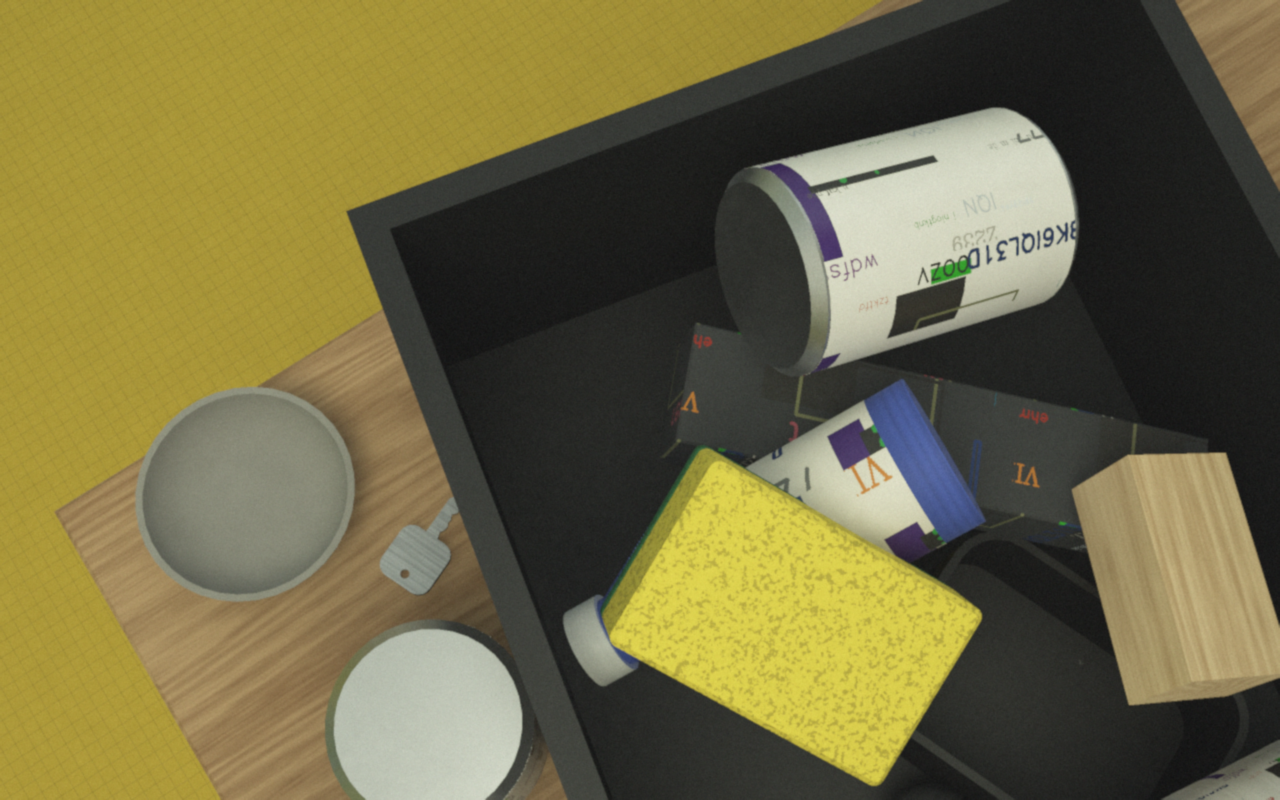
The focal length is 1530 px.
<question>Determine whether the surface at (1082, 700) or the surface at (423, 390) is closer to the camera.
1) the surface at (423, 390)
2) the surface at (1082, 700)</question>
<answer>1</answer>
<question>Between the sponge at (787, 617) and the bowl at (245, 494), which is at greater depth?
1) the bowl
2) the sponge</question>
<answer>1</answer>
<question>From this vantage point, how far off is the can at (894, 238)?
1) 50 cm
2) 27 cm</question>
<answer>1</answer>
